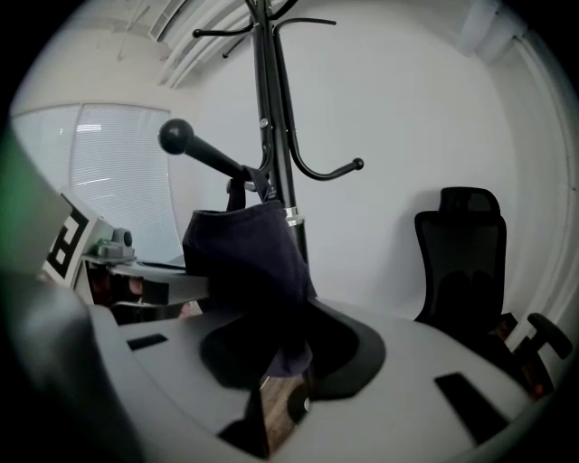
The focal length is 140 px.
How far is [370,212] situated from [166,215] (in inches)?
74.43

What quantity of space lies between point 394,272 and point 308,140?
92.7 cm

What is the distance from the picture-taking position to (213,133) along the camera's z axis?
1033mm

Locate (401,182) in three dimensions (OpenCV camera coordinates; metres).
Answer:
(0.556, -0.243, 0.564)

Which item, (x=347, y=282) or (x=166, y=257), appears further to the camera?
(x=166, y=257)

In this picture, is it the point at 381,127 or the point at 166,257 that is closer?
the point at 381,127

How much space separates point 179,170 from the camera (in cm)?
118.3

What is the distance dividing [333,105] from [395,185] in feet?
1.865

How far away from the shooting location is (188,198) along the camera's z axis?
4.034 feet

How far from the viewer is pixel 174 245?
1.270 metres

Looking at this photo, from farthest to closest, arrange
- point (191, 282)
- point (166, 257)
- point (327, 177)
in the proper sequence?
point (166, 257)
point (327, 177)
point (191, 282)

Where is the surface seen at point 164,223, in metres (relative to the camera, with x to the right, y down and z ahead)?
(-1.403, -0.068, 1.183)

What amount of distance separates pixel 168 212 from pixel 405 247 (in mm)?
2112

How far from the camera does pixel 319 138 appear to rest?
69.0 centimetres

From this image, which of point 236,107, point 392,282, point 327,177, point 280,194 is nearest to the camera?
point 280,194

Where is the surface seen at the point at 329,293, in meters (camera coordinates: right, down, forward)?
(0.267, 0.445, 0.887)

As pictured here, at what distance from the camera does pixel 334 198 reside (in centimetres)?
74.0

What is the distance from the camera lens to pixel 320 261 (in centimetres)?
86.6

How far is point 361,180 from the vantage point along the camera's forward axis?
0.653 metres

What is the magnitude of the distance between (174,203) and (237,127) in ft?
3.638

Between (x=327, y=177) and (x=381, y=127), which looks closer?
(x=327, y=177)

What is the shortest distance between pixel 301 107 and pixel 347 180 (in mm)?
549

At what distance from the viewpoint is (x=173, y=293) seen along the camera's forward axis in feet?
0.286
